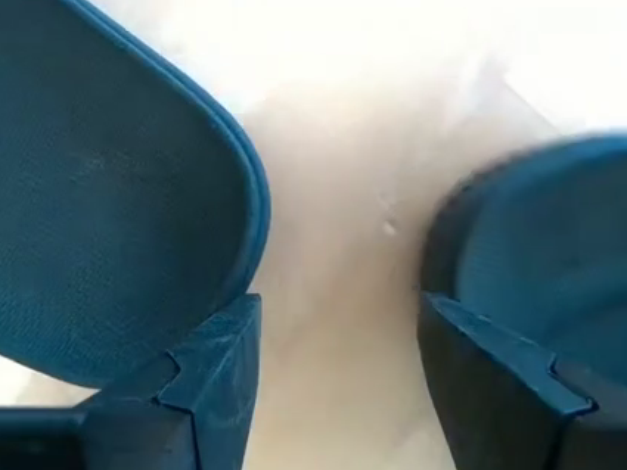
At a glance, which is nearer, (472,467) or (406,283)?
(472,467)

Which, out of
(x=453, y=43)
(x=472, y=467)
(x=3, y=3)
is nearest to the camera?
(x=472, y=467)

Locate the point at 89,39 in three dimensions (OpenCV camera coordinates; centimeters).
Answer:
(-5.7, -5.0, 11.6)

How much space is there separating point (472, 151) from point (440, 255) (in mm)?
34

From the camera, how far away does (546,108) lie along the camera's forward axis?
145 millimetres

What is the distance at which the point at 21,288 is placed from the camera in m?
0.120

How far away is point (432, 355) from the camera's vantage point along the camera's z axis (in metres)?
0.082

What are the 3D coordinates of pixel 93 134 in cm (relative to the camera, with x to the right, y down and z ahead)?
(-5.7, -2.6, 11.9)

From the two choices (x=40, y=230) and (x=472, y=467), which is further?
(x=40, y=230)

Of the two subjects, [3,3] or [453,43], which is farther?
[453,43]

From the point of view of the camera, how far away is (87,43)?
0.381 ft

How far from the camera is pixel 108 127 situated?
0.390ft

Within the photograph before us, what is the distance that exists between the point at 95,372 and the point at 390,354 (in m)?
0.084

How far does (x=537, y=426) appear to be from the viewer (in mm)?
56

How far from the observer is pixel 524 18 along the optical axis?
141 mm

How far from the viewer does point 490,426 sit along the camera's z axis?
0.065m

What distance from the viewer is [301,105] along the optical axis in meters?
0.133

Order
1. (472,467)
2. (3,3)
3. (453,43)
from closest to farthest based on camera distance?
1. (472,467)
2. (3,3)
3. (453,43)

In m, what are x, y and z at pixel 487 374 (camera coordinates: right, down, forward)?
(0.024, 0.019, 0.068)

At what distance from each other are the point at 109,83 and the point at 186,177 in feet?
0.101

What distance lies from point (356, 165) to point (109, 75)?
0.230ft

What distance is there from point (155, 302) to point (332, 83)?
7.7cm
